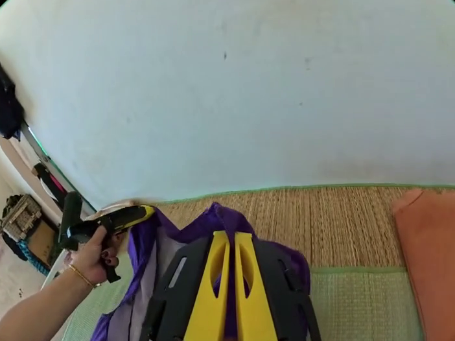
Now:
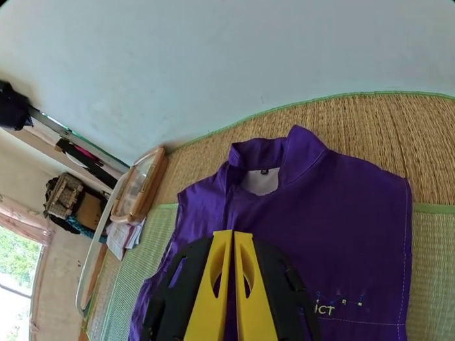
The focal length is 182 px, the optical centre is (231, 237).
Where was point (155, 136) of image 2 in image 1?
[126, 191]
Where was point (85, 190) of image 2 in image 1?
[42, 218]
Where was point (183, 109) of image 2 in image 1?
[157, 177]
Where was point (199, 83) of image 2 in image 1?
[175, 161]
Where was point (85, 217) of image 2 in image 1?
[36, 246]
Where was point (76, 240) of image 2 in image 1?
[22, 266]
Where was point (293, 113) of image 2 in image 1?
[242, 199]
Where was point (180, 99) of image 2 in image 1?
[157, 168]
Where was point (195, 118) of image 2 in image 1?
[165, 186]
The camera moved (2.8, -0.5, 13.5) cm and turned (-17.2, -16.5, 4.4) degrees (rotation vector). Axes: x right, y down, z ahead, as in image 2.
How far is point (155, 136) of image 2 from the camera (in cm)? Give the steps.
Same point in image 1: (126, 191)
Lens distortion: too large to triangulate
Depth: about 68.6 cm
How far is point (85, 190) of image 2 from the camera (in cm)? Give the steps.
Same point in image 1: (42, 218)
Lens distortion: too large to triangulate
Depth: about 198.9 cm
